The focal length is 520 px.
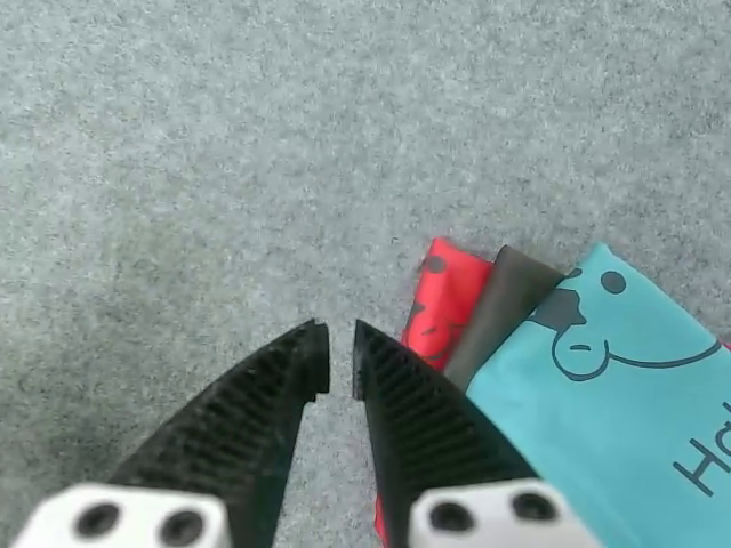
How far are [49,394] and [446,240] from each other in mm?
208

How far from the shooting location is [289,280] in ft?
0.855

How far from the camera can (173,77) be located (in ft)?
0.858

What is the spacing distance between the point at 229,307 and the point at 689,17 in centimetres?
29.2

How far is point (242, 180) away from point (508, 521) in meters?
0.219

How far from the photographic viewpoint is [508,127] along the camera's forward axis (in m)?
0.273

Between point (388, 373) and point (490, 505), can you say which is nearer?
point (490, 505)

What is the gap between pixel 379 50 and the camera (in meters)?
0.269

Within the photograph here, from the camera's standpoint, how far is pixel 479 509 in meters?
0.075

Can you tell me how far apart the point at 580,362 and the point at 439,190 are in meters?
0.107

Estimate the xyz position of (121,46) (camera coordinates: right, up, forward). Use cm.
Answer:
(-11.8, 11.1, 26.0)

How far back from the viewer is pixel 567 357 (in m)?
0.227

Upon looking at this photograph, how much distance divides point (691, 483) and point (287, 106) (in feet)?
0.824

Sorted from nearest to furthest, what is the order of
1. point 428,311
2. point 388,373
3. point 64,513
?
point 64,513 → point 388,373 → point 428,311

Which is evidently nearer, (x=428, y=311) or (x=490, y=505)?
(x=490, y=505)

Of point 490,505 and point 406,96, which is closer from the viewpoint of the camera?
point 490,505

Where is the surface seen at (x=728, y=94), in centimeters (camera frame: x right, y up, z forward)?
(20.2, 9.5, 28.2)

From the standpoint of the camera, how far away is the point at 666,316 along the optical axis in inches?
8.98

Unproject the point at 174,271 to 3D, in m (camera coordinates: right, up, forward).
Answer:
(-0.091, -0.001, 0.257)

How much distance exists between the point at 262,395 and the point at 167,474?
2.5 cm

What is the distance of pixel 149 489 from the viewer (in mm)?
79

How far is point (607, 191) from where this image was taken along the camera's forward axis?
0.275 meters

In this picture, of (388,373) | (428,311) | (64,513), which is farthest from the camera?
(428,311)
